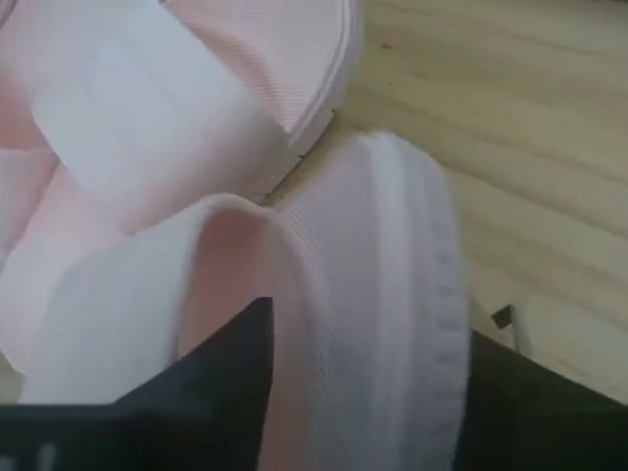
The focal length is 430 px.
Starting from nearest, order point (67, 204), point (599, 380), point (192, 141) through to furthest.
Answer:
point (192, 141) → point (67, 204) → point (599, 380)

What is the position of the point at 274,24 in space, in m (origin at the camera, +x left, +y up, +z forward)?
(0.016, 0.084, 0.170)

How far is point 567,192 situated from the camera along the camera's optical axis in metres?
0.281

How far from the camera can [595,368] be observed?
0.902ft

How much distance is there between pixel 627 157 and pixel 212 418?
30.8cm

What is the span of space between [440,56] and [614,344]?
22.5cm

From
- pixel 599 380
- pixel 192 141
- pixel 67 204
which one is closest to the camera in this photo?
pixel 192 141

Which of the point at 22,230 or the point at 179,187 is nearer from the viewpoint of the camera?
the point at 179,187

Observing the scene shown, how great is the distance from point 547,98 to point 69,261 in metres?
0.306

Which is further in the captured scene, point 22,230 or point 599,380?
point 599,380

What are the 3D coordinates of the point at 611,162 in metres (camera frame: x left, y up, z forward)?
(-0.187, 0.046, 0.272)

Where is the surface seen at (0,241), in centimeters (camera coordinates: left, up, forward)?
(17.7, -0.3, 23.2)

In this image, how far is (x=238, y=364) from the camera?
6.9 cm

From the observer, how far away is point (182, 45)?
6.33 inches

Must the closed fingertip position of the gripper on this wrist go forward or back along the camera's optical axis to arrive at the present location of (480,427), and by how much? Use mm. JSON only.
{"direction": "back", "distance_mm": 40}

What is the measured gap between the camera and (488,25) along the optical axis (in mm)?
299

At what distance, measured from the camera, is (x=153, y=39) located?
0.165 metres

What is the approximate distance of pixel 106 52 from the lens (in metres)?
0.169

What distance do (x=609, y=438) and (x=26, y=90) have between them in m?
0.271

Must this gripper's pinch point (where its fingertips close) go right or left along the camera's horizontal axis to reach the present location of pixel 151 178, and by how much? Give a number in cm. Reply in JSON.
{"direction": "left", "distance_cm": 6.7}

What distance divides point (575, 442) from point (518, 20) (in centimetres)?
31.5

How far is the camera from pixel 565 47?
28.1 centimetres

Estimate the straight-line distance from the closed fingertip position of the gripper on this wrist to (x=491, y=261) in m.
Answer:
0.222

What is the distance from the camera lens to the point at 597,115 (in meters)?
0.274

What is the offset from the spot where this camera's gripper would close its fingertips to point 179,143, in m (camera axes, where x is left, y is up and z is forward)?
(0.057, 0.053, 0.046)

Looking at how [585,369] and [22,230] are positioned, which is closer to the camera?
[22,230]

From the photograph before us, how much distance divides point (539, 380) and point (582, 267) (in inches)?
10.00
